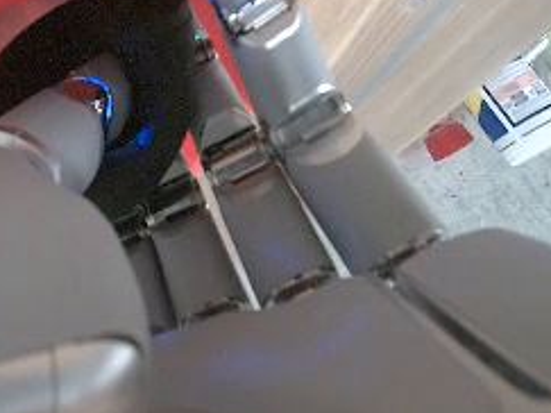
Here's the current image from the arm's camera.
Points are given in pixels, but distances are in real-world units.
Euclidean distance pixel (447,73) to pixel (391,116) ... 6.4 cm
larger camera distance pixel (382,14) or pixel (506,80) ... Pixel (506,80)
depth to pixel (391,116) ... 59.5 cm
